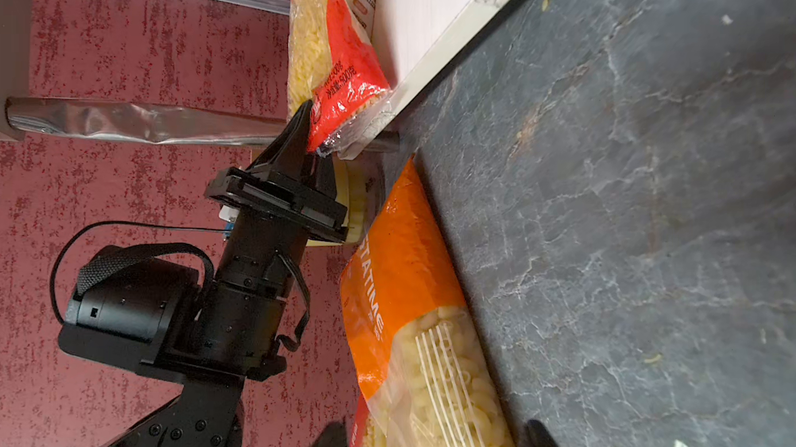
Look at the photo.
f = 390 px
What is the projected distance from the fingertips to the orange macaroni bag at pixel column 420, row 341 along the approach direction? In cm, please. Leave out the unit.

14.6

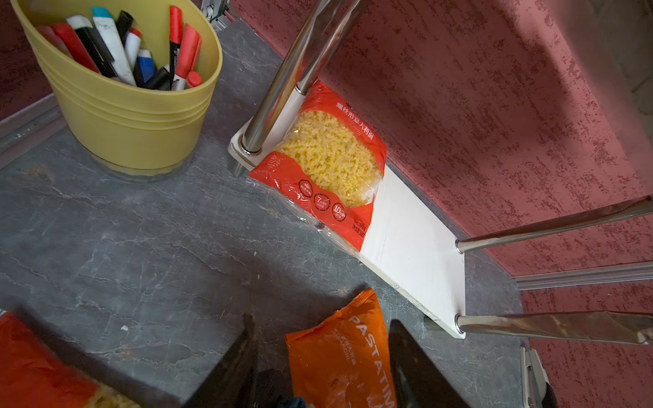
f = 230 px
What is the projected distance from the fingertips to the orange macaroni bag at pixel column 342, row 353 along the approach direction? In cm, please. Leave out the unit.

10.7

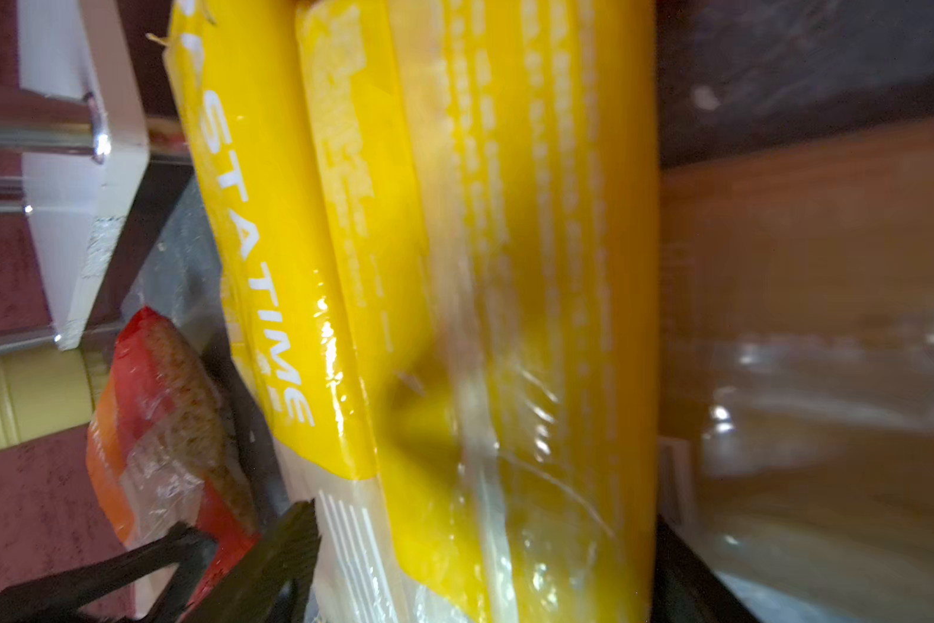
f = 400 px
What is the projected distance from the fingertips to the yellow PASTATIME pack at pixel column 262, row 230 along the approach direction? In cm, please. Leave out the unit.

5.4

